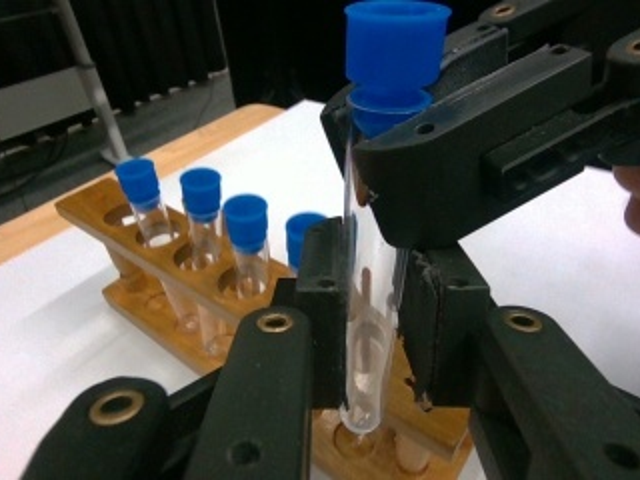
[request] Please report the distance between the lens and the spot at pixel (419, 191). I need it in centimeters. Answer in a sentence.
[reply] The depth of the spot at pixel (419, 191) is 7.4 cm.
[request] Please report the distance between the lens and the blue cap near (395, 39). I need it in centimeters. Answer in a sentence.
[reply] The depth of the blue cap near (395, 39) is 5.8 cm.
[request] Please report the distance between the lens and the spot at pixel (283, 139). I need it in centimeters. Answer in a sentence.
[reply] The depth of the spot at pixel (283, 139) is 48.0 cm.
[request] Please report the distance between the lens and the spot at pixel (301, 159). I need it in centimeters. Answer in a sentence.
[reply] The depth of the spot at pixel (301, 159) is 44.3 cm.
